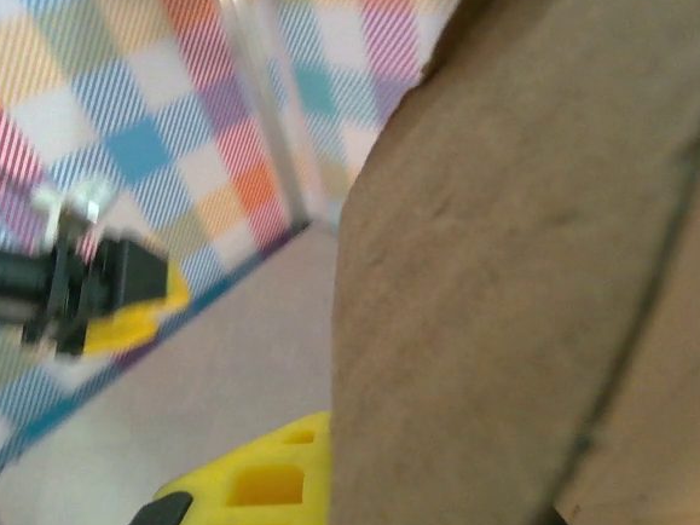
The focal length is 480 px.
Query: How far is it from the spot at (75, 10) over to the spot at (156, 221)?
A: 64.4cm
B: 32.9cm
C: 16.8cm
Result: B
Query: Quick one: depth of the spot at (18, 206)?
A: 63.9cm
B: 127.0cm
Result: A
Query: What's the distance to the spot at (156, 221) from the camera position?
A: 203.6cm
B: 80.5cm
C: 50.6cm
D: 128.0cm
Result: B
Query: What's the depth of the spot at (92, 393) in this frame?
A: 83.1cm
B: 57.9cm
Result: A
Query: i need the depth for the spot at (198, 117)
A: 44.4cm
B: 79.6cm
Result: B
